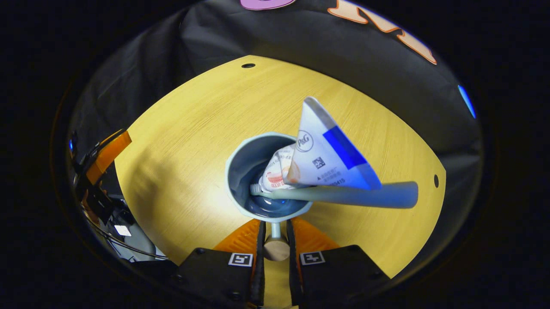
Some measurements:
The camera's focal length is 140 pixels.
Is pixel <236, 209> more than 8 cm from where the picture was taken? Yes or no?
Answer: Yes
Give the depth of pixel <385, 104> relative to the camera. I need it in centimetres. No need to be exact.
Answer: 36 cm
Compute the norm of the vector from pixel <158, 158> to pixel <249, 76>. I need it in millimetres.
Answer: 389 mm
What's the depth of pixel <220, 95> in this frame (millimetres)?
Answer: 328 mm
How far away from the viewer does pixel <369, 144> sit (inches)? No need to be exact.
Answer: 11 in
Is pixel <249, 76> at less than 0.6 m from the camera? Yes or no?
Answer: Yes
